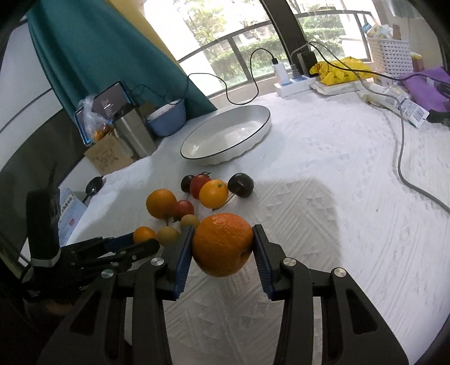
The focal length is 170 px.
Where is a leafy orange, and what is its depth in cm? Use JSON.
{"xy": [222, 244], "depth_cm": 9.3}
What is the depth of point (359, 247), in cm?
9.7
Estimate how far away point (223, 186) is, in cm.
19.1
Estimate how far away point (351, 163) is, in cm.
15.2
